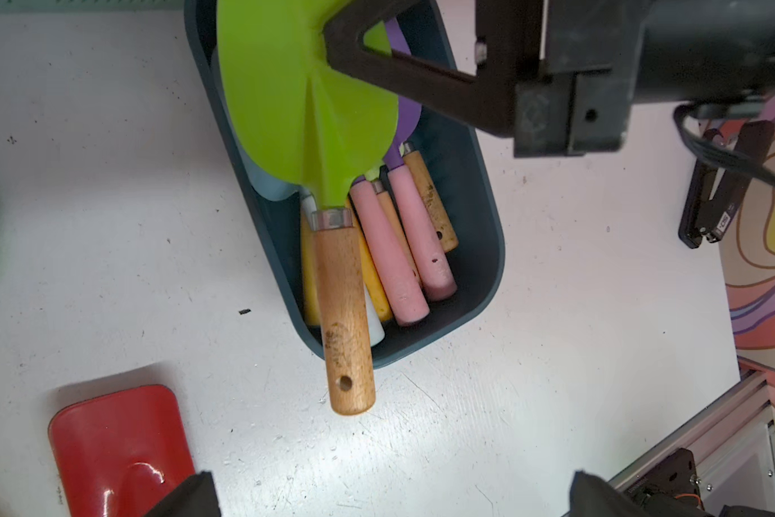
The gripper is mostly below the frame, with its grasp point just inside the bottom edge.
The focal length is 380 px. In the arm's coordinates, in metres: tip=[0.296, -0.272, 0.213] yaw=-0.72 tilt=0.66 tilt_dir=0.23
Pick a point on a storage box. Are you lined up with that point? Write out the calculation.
Storage box: at (484, 243)
Spot straight below the gripper: (278, 372)
Gap right in the image: about 0.143 m
Gap up in the image: about 0.090 m
Image right, in the arm's axes = (cos(yaw), sin(yaw)) = (cos(-0.72), sin(-0.72)) = (0.752, -0.659)
Image up, in the arm's axes = (-sin(yaw), cos(yaw)) = (0.659, 0.752)
Move = gap right * image right + gap up * image up = 0.143 * (0.752, -0.659) + 0.090 * (0.659, 0.752) = (0.167, -0.027) m
New position = tip + move = (0.296, -0.272) + (0.167, -0.027) = (0.463, -0.299) m
Length of the move = sqrt(0.167^2 + (-0.027)^2) = 0.169 m
Lined up (within 0.02 m)? 0.169 >= 0.02, so no
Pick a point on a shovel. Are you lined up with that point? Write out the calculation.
Shovel: at (293, 86)
Spot straight below the gripper: (278, 372)
Gap right in the image: about -0.013 m (measured in the arm's xy plane; from this camera angle, the point appears right of the landing spot)
Gap up in the image: about 0.131 m
Image right, in the arm's axes = (cos(yaw), sin(yaw)) = (cos(-0.72), sin(-0.72)) = (0.752, -0.659)
Image up, in the arm's axes = (-sin(yaw), cos(yaw)) = (0.659, 0.752)
Move = gap right * image right + gap up * image up = -0.013 * (0.752, -0.659) + 0.131 * (0.659, 0.752) = (0.077, 0.107) m
New position = tip + move = (0.296, -0.272) + (0.077, 0.107) = (0.373, -0.165) m
Length of the move = sqrt(0.077^2 + 0.107^2) = 0.132 m
Lined up (within 0.02 m)? 0.132 >= 0.02, so no
